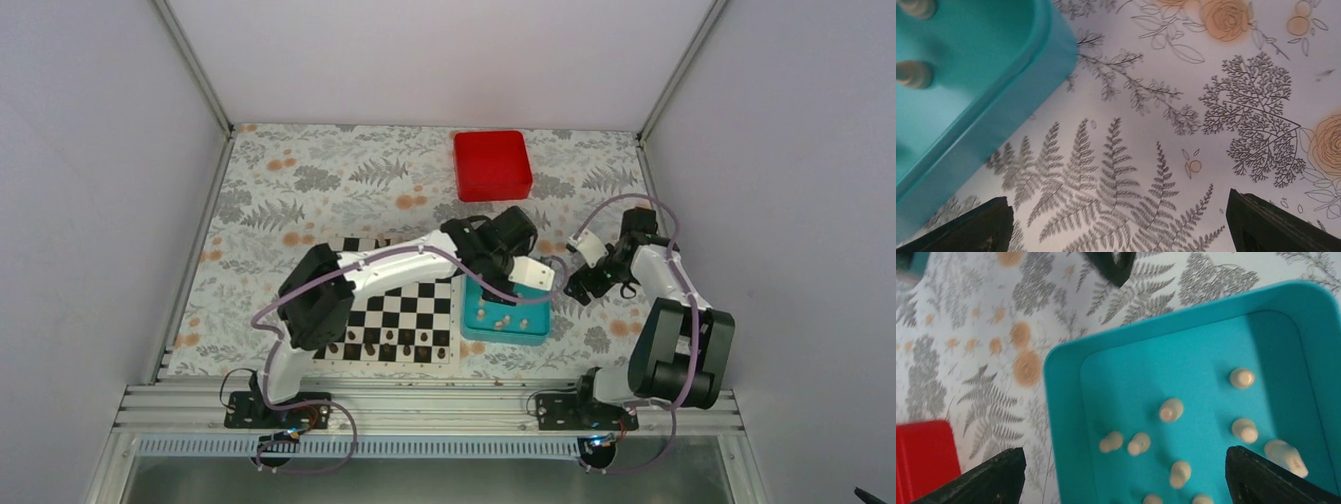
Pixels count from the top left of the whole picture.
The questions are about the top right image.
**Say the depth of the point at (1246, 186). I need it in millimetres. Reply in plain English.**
145 millimeters.

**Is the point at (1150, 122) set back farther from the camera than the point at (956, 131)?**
yes

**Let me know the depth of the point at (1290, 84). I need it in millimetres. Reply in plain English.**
It's 140 millimeters away.

